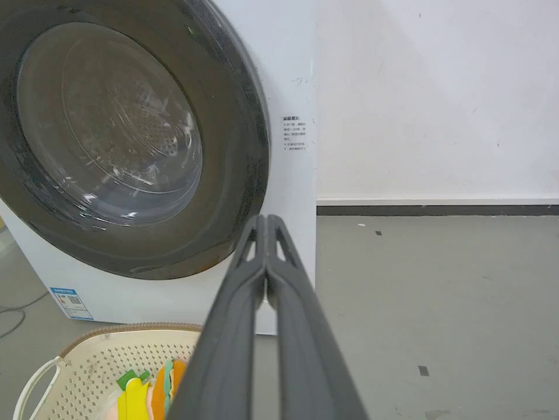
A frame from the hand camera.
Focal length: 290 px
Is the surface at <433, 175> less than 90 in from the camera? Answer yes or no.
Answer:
Yes
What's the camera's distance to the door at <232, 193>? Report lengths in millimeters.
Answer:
Approximately 394 mm
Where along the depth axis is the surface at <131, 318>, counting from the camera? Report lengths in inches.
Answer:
Approximately 25.1 in
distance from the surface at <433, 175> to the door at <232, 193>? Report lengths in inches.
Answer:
Approximately 30.8 in
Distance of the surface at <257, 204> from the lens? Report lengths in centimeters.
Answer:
Approximately 39.1 cm
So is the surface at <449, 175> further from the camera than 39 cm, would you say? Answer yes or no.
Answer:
Yes
